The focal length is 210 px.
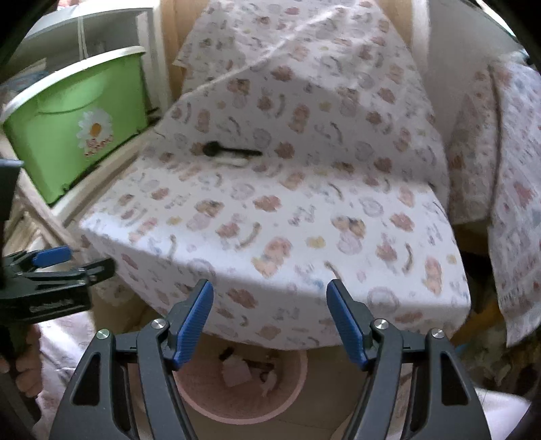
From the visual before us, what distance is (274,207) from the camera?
245 mm

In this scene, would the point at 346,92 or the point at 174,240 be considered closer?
the point at 174,240

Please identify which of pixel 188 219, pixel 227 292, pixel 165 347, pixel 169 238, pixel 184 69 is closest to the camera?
pixel 165 347

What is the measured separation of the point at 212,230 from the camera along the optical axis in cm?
22.2

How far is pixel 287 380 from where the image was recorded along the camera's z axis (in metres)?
0.349

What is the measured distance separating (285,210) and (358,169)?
6.25 inches

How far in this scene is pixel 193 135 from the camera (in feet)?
1.130

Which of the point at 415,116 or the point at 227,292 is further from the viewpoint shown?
the point at 415,116

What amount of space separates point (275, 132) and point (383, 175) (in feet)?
0.619

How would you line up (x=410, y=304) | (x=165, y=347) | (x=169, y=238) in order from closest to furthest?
(x=165, y=347)
(x=410, y=304)
(x=169, y=238)

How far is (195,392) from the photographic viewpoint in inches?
10.83

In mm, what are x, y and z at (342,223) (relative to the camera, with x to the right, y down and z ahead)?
(80, -5, 220)

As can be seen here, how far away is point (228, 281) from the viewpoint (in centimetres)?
18.4

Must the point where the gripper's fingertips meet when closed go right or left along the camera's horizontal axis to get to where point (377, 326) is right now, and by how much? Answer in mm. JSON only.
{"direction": "right", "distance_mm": 43}

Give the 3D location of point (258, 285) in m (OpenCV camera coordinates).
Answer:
(-0.011, 0.050, 0.177)

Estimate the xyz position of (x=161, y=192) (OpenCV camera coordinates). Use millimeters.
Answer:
(-169, -56, 287)

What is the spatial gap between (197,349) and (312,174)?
40.3 centimetres

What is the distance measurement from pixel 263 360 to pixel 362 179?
19.16 inches

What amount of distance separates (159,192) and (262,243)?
0.641 feet

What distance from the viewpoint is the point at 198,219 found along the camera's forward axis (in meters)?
0.236

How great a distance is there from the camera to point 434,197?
0.250 m

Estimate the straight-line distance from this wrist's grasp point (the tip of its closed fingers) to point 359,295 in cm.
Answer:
8.3

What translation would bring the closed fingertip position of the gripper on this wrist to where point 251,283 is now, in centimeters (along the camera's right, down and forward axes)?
(-1.8, 1.2, 4.9)

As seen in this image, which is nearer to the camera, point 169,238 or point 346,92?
point 169,238

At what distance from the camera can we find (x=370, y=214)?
9.05 inches

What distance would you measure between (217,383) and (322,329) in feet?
1.198

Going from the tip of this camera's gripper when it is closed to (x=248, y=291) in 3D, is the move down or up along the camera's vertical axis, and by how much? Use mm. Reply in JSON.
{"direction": "down", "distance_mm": 22}
